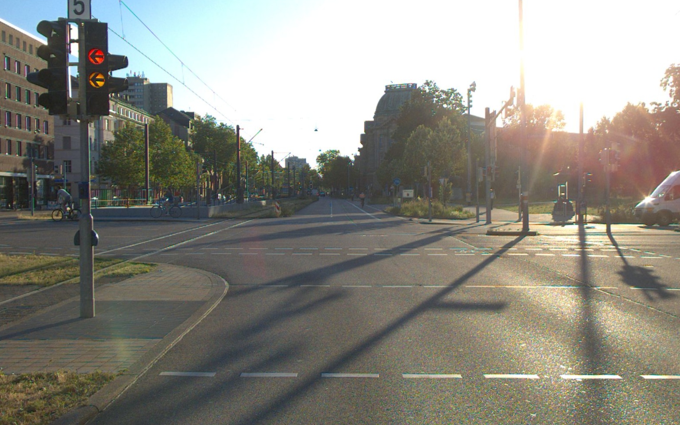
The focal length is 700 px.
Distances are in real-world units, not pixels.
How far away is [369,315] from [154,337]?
2.76 meters

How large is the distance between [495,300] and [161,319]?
4.76 m

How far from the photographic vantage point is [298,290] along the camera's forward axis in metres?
11.3

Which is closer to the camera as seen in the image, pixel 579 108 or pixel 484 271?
pixel 484 271

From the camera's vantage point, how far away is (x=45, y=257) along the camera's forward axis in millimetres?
17272

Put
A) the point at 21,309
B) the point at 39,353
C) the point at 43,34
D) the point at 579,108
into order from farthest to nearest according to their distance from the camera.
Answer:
the point at 579,108 → the point at 21,309 → the point at 43,34 → the point at 39,353

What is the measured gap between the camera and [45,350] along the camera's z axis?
688 cm

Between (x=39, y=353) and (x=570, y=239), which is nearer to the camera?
(x=39, y=353)

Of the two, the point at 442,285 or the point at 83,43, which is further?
the point at 442,285

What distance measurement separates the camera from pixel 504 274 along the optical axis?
44.3 ft

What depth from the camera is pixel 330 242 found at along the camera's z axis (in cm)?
2252

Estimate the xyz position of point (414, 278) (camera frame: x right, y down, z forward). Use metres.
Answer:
(1.38, 1.17, 12.99)

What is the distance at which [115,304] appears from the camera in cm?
984

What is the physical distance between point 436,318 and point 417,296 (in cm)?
195

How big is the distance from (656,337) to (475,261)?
27.9 feet

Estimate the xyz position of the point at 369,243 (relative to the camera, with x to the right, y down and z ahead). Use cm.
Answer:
(93, 92, 2188)

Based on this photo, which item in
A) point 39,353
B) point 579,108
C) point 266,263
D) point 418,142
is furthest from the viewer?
point 418,142

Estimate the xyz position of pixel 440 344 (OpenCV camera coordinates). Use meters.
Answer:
(1.04, 1.30, 7.24)

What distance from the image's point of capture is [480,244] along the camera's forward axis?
21.4 m

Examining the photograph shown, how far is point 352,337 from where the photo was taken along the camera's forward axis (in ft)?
25.2

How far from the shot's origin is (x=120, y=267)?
50.5ft

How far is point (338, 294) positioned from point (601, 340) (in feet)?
14.4

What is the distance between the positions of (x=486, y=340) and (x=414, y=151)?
62.2 meters
